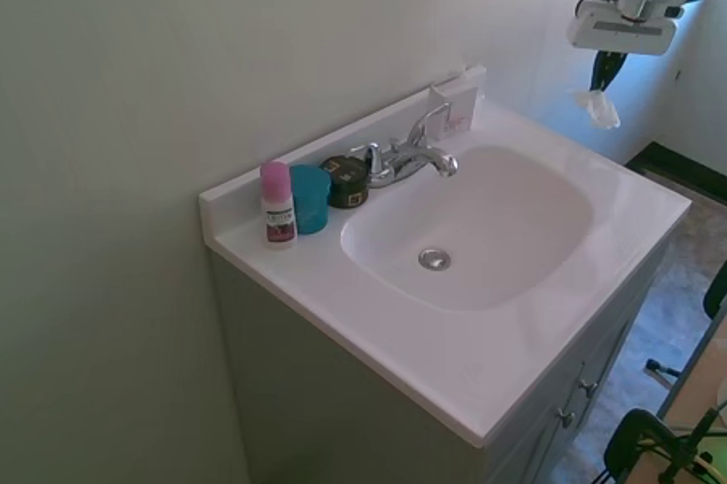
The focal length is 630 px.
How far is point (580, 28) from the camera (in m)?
1.077
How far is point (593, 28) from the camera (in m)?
1.087
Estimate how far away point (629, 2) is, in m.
1.045
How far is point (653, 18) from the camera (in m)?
1.088
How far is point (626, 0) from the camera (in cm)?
104.6
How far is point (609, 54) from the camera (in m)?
1.139
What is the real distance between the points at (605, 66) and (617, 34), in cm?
6.7
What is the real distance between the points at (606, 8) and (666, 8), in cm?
10.1
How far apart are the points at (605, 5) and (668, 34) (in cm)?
13.9
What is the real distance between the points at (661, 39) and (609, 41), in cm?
10.2
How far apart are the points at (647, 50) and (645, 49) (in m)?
0.005
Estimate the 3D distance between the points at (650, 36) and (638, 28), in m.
0.030
